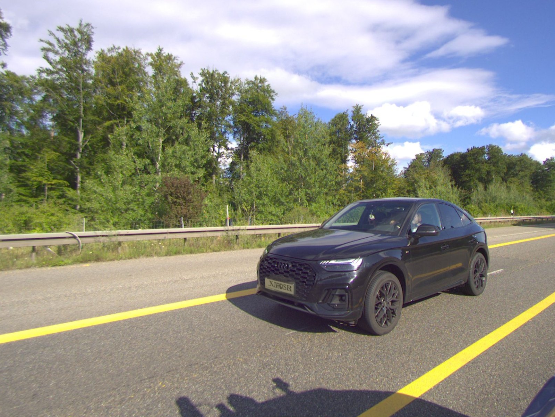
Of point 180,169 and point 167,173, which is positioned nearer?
point 167,173

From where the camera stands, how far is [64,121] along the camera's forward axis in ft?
160

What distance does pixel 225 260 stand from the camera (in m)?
9.21

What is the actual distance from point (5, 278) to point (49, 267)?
1.11 metres

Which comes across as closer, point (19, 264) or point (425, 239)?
point (425, 239)

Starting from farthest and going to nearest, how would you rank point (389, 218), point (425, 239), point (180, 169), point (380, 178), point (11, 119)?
point (380, 178), point (11, 119), point (180, 169), point (389, 218), point (425, 239)

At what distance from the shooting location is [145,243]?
10110 mm

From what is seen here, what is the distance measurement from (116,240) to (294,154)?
844 inches

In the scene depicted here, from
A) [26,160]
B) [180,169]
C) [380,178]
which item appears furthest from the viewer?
[380,178]

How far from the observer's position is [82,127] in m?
49.2

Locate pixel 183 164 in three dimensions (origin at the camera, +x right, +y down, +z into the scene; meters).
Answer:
(-5.93, -2.68, 22.02)

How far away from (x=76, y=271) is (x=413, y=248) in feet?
22.6

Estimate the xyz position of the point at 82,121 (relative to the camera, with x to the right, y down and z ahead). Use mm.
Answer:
(-27495, -11755, 49289)

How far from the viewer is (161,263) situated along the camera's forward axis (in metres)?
8.67

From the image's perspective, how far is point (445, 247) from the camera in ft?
16.7

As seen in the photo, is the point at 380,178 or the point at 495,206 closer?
the point at 495,206

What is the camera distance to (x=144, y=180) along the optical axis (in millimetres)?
22952

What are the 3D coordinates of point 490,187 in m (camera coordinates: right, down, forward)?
(43.33, -4.10, 68.78)

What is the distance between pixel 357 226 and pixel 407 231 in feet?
5.07

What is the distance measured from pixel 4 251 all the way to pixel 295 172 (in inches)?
927

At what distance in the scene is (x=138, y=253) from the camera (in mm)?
9912

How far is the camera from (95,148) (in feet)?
172

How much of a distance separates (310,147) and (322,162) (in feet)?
8.02
